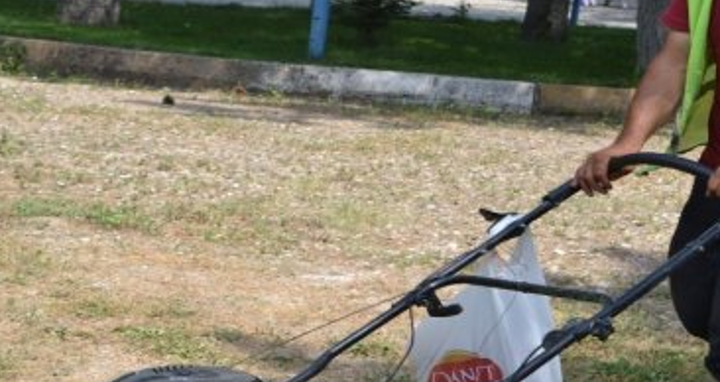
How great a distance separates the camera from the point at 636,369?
279 inches

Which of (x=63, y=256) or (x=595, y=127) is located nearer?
(x=63, y=256)

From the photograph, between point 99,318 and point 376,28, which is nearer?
point 99,318

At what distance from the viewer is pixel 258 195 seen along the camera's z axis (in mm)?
9906

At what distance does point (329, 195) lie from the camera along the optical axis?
32.9ft

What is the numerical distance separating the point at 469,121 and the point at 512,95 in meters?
0.91

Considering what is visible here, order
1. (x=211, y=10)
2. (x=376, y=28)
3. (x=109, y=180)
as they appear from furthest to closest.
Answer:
(x=211, y=10)
(x=376, y=28)
(x=109, y=180)

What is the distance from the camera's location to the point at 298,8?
2220 cm

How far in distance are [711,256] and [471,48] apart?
12026 mm

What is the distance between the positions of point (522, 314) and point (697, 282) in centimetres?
69

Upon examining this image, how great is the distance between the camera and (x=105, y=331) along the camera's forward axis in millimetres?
7129

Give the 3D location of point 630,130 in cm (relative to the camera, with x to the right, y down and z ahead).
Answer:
(70, -16, 564)

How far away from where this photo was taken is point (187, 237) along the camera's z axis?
894 cm

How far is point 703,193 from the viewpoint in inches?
222

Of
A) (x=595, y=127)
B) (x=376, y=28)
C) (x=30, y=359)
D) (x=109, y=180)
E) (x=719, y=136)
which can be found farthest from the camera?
(x=376, y=28)

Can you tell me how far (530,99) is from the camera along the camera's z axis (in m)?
14.1

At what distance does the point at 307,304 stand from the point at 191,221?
149 cm

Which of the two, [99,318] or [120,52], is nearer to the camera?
[99,318]

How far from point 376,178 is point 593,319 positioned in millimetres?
5676

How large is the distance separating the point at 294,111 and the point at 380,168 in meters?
2.42

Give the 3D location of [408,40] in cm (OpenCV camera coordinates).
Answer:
(39, -123, 1784)

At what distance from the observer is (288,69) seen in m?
14.4

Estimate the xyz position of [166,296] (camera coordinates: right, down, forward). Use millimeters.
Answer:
(-687, 373, 7753)
